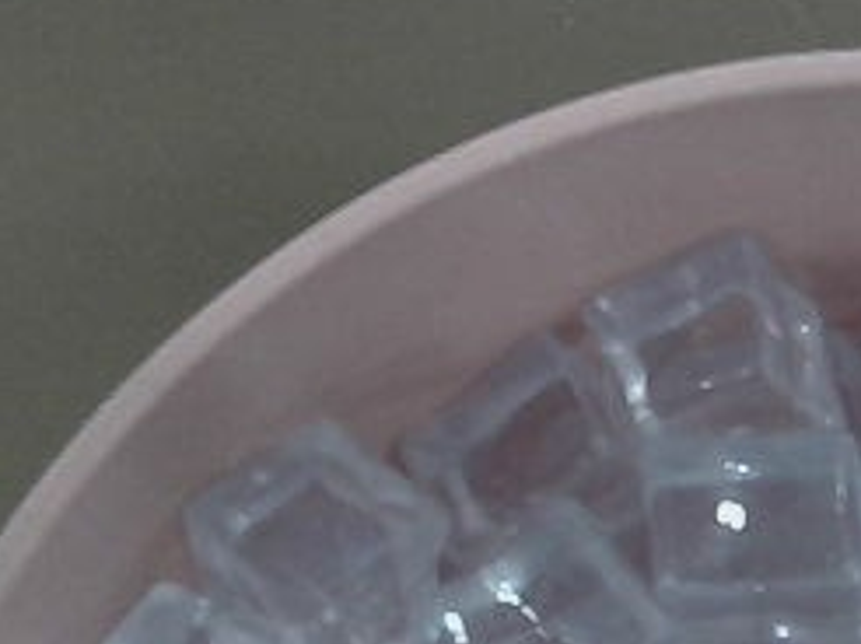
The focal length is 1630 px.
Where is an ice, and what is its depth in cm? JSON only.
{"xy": [309, 533], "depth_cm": 17.8}
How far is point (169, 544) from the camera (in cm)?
17.5
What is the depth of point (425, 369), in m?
0.184
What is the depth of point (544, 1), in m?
0.259
